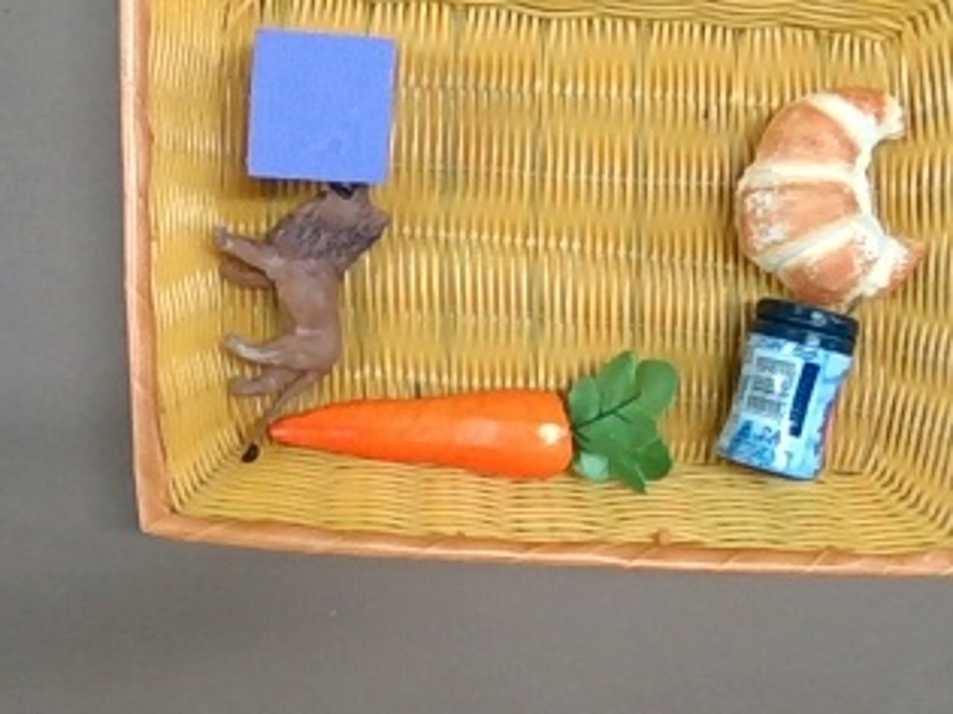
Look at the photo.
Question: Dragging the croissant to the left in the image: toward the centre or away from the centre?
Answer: Toward the centre

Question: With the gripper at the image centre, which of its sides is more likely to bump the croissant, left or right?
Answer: Right

